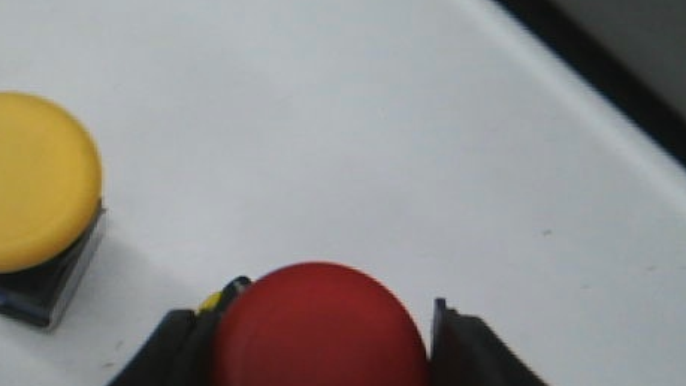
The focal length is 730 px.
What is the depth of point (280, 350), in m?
0.113
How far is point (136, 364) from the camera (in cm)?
10.0
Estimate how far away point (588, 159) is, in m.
0.282
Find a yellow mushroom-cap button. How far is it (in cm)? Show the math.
Pixel: (0, 183)
Edge pixels: (1, 92), (1, 273)
Apparent size = 273 − 92 = 181 px
True size ≈ 3.8 cm
Distance from the camera = focal length × true size / apparent size = 730 × 3.8 / 181 = 15.3 cm
